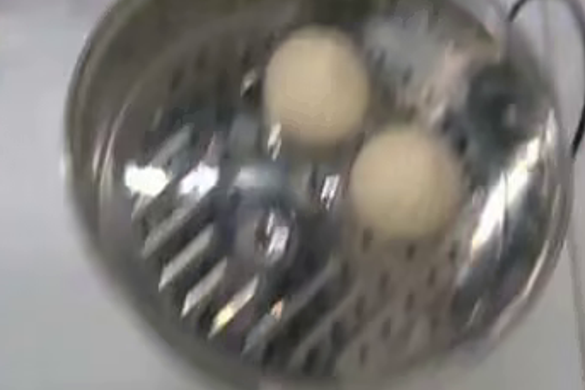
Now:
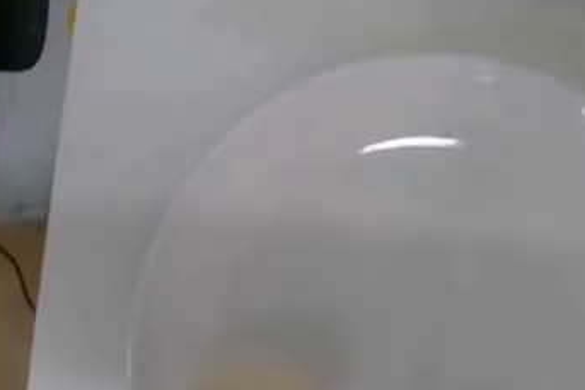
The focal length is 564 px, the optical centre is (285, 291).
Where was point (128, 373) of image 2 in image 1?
out of view
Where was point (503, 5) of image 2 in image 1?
out of view
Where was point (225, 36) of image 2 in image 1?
out of view
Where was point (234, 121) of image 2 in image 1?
out of view
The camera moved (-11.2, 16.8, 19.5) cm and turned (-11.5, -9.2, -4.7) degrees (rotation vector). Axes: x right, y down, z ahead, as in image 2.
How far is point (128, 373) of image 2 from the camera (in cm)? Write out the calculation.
Same point in image 1: out of view, so can't triangulate
Depth ≈ 30.1 cm
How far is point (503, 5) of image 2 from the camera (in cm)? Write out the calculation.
Same point in image 1: out of view, so can't triangulate
Depth ≈ 32.1 cm
